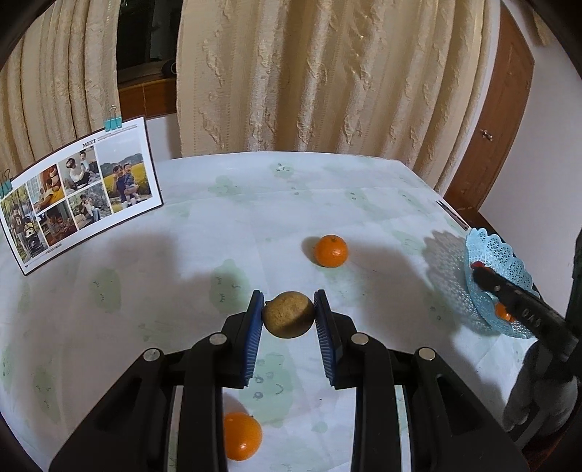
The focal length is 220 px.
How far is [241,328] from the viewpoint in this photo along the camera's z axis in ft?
0.275

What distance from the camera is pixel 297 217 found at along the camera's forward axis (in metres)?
0.317

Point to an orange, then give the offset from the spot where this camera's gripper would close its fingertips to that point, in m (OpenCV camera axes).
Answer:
(330, 251), offset (0.047, -0.022, 0.114)

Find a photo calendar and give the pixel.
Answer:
[84,192]

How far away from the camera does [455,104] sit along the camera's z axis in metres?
0.598

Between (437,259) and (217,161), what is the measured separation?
0.409 m

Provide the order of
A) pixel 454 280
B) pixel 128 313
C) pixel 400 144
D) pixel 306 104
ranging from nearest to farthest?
pixel 128 313 → pixel 454 280 → pixel 306 104 → pixel 400 144

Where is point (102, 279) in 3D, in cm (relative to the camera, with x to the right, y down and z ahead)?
(-22.3, 4.8, 19.6)

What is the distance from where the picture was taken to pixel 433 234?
1.111 ft

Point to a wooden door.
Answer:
(502, 120)

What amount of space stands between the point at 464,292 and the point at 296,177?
0.348 m

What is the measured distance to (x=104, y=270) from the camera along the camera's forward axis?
20.5 cm

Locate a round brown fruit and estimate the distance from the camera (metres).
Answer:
[288, 314], 0.101 metres

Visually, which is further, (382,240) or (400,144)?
(400,144)

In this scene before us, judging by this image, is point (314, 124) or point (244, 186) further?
point (314, 124)

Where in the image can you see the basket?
[495, 254]

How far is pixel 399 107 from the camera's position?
2.028ft

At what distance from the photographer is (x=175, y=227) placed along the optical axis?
27.4cm

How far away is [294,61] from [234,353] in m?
0.660

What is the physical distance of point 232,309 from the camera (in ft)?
0.679

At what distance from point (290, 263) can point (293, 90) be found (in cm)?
51.5

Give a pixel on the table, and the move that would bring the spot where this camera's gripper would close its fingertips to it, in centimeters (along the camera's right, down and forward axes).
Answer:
[146,291], offset (-15.3, 2.1, 7.1)

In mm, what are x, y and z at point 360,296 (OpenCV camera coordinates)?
(81, 64, 236)
